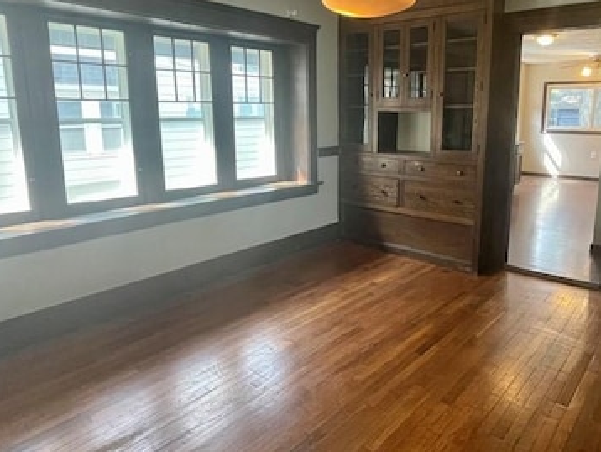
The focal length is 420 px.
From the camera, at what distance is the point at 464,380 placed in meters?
2.22

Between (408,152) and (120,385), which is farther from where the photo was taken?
(408,152)

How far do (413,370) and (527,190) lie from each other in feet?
20.7

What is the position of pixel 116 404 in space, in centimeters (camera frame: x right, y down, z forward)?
(-85, 83, 222)

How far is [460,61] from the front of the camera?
3.45 m

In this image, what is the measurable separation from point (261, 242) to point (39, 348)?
1777mm

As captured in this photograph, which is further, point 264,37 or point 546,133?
point 546,133

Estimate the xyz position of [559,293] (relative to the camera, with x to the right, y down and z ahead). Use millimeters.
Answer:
(2038, 516, 3151)

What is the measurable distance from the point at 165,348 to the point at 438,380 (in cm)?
158

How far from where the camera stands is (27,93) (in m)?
2.69

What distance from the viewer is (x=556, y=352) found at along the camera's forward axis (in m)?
2.40

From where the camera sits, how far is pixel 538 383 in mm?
2148

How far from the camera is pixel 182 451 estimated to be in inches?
75.1

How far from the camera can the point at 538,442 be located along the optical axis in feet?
5.87

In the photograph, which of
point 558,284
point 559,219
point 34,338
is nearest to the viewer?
point 34,338

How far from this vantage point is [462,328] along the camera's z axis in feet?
8.93

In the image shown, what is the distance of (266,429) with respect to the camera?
199 centimetres

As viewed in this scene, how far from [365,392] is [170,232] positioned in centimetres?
192

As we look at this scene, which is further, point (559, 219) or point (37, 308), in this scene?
point (559, 219)

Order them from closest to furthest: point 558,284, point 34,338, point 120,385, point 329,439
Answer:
1. point 329,439
2. point 120,385
3. point 34,338
4. point 558,284

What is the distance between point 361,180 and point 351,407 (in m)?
2.60

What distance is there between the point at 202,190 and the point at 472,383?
2.53 meters

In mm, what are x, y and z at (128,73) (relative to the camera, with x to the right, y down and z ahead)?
(-1217, -1118, 3092)
